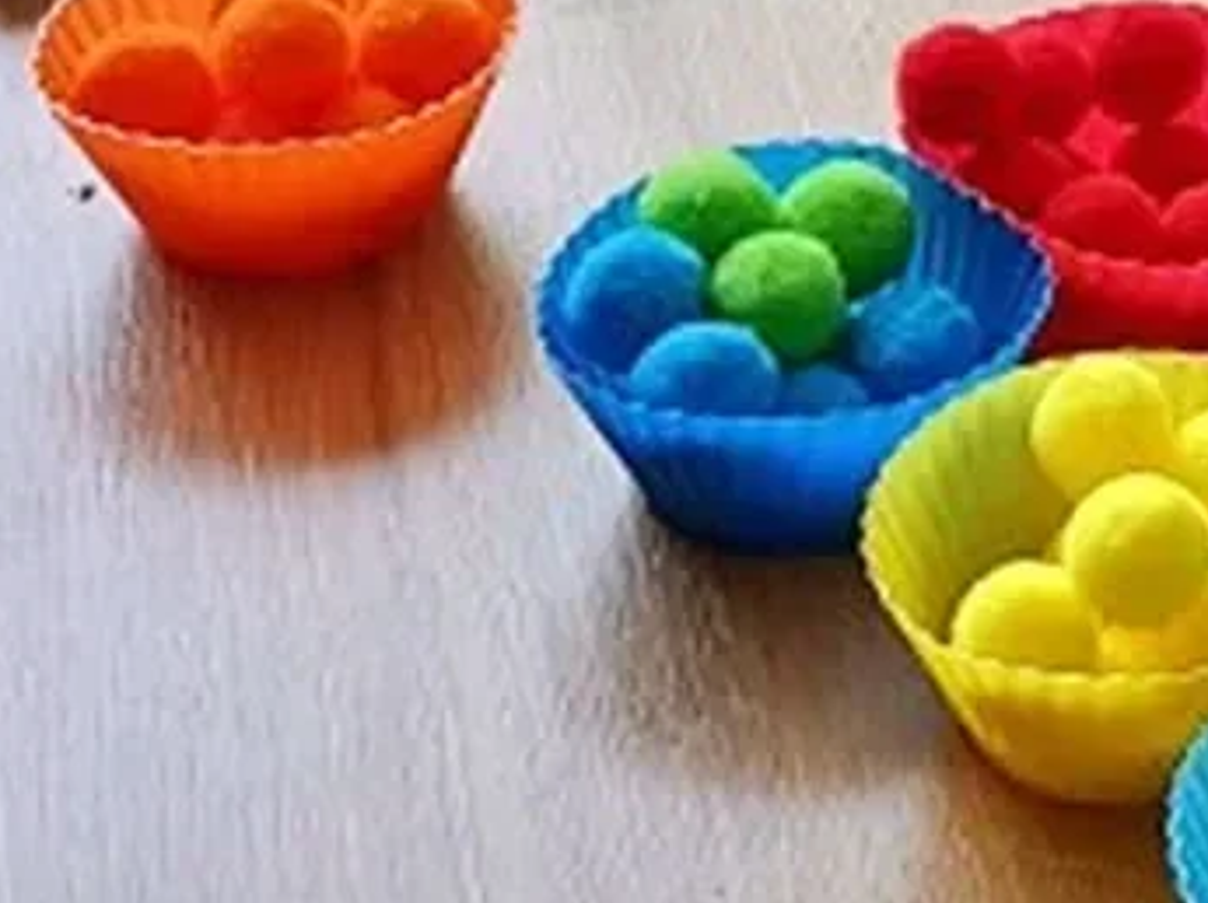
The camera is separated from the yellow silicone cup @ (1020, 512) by 96.6 cm.
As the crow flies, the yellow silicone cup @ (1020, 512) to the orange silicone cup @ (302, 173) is 12.4 cm.
